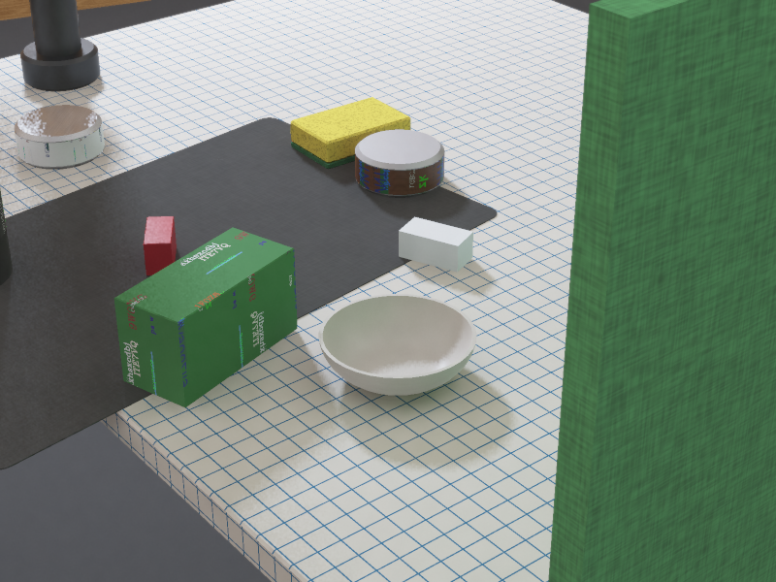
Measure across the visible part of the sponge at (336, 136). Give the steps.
Real size ~ 11.7 cm
Edge pixels: (295, 148), (408, 116)
Size in the image = sqrt((408 - 295)**2 + (148 - 116)**2) = 117 px
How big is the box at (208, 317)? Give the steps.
Real size ~ 15.3 cm
Edge pixels: (122, 369), (294, 266)
Size in the image = sqrt((294 - 122)**2 + (369 - 266)**2) = 200 px
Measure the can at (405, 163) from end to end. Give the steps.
Real size ~ 8.3 cm
Edge pixels: (355, 163), (443, 163)
Size in the image = 443 - 355 = 88 px
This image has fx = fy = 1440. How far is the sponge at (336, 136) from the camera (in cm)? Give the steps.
Depth = focal length * real size / size in the image = 1440 * 11.7 / 117 = 144.0 cm
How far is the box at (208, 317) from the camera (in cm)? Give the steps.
Depth = focal length * real size / size in the image = 1440 * 15.3 / 200 = 110.2 cm
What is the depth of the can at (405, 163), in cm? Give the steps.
Depth = focal length * real size / size in the image = 1440 * 8.3 / 88 = 135.8 cm
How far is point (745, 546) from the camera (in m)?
0.728
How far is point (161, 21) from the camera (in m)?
1.757
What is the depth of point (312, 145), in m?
1.403
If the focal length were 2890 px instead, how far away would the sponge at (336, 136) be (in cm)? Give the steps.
Depth = focal length * real size / size in the image = 2890 * 11.7 / 117 = 289.0 cm
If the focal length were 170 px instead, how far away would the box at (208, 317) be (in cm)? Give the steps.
Depth = focal length * real size / size in the image = 170 * 15.3 / 200 = 13.0 cm
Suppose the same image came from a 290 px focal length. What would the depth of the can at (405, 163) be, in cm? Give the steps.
Depth = focal length * real size / size in the image = 290 * 8.3 / 88 = 27.4 cm
